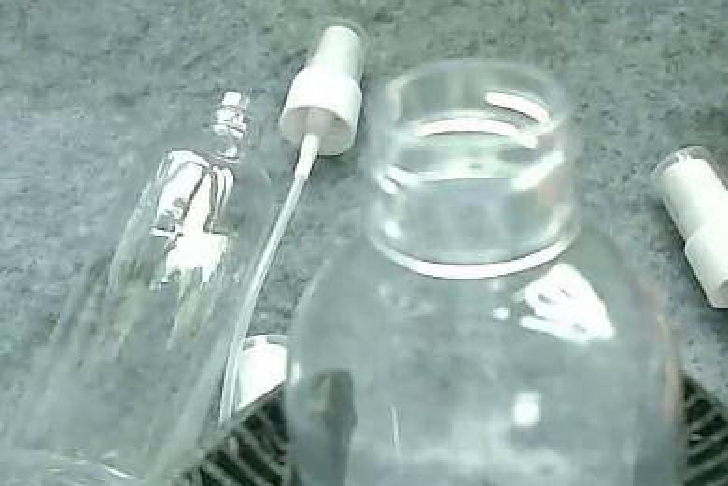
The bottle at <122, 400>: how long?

around 104 mm

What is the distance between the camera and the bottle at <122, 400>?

around 227 mm

